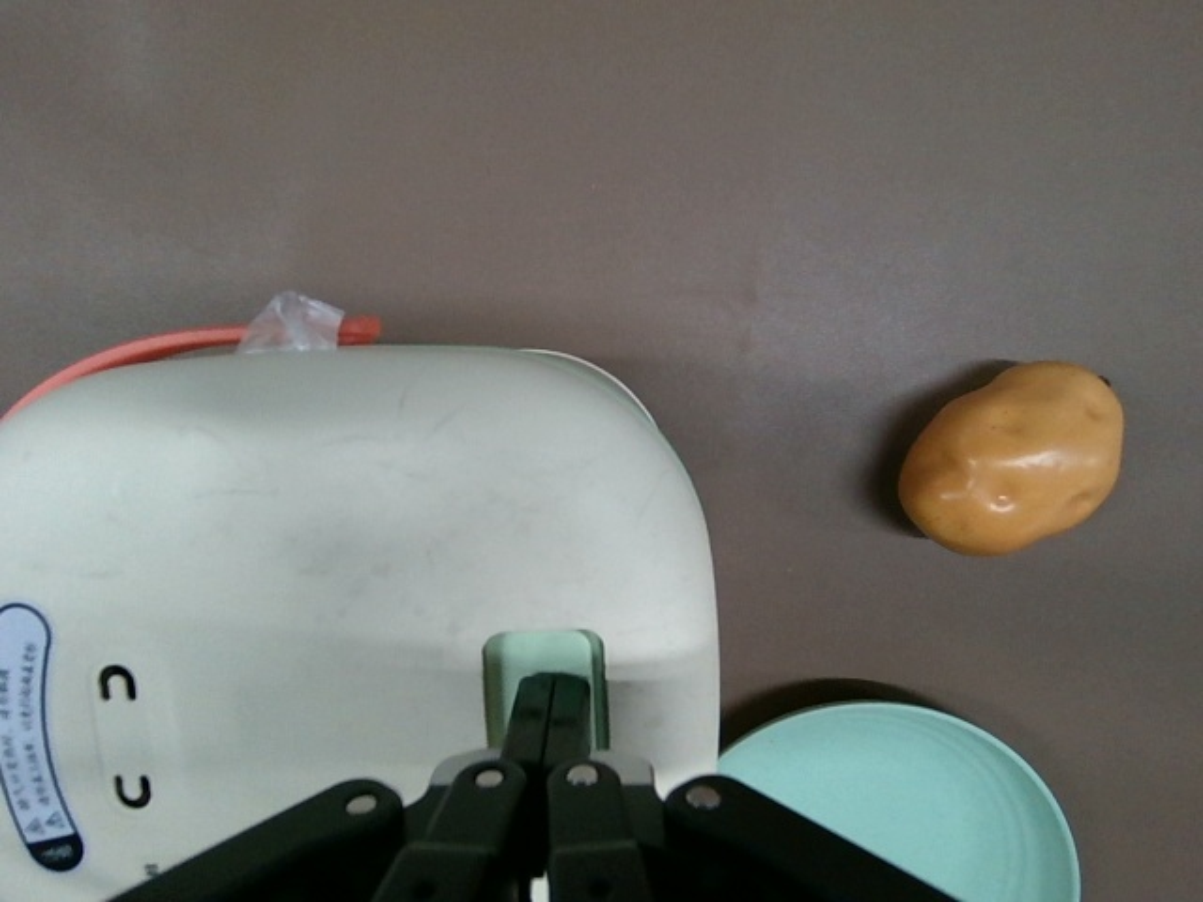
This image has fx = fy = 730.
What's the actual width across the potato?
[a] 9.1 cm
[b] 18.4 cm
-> [a]
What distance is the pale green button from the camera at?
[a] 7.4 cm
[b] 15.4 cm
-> [b]
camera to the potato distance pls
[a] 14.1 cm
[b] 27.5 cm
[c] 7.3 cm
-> [b]
